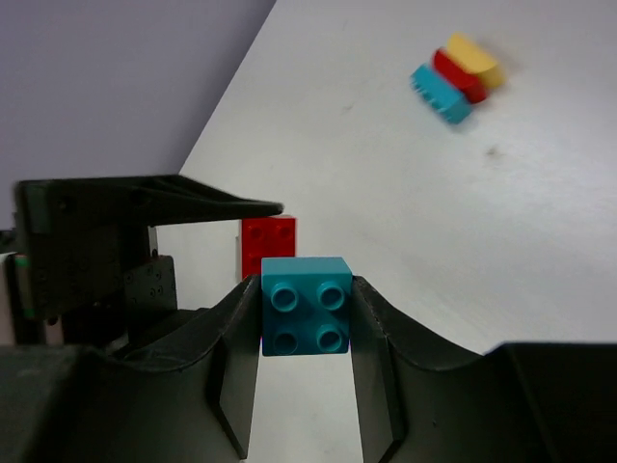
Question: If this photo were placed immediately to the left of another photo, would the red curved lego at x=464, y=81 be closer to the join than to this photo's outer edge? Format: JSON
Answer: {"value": "yes"}

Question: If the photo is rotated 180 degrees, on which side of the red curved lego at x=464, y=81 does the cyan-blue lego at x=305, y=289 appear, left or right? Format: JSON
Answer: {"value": "right"}

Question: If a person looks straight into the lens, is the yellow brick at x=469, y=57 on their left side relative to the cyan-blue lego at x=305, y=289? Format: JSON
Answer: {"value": "yes"}

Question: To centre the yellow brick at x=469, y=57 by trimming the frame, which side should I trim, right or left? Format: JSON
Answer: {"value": "left"}

